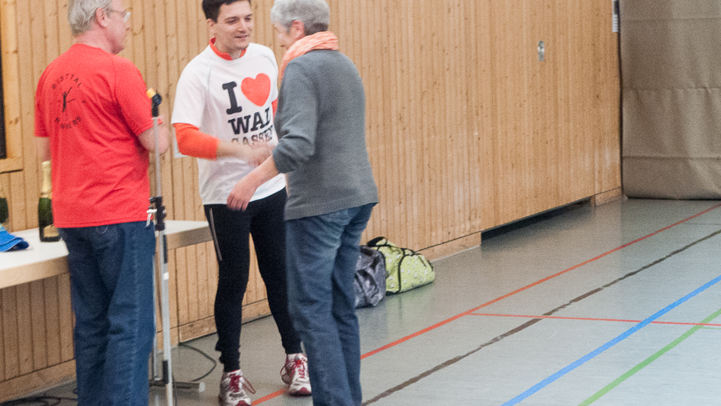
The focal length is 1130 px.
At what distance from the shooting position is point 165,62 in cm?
554

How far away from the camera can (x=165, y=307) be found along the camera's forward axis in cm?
315

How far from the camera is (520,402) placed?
4448 mm

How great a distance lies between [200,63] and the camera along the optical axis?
438 centimetres

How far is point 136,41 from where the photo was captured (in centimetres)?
534

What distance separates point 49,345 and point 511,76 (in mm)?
5375

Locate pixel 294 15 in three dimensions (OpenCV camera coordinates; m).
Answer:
(-0.23, -0.64, 3.84)

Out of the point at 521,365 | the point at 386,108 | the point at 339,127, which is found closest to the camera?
the point at 339,127

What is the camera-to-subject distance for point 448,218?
8.25 meters

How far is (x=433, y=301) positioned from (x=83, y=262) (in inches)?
122

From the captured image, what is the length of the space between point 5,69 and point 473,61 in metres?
4.58

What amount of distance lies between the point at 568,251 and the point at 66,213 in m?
5.14

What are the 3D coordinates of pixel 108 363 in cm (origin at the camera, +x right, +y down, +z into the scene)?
(-86, 55, 383)

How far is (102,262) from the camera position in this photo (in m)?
3.80

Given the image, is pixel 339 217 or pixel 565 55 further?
pixel 565 55

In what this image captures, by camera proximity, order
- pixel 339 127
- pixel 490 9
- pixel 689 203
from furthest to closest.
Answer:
pixel 689 203
pixel 490 9
pixel 339 127

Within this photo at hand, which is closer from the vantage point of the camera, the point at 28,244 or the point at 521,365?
the point at 28,244

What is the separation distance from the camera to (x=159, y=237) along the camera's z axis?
3147mm

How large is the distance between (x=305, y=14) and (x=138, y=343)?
4.16 ft

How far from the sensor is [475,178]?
340 inches

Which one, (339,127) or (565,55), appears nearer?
(339,127)

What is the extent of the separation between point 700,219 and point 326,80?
269 inches

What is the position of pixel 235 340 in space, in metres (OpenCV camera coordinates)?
(-0.50, 0.56, 4.55)
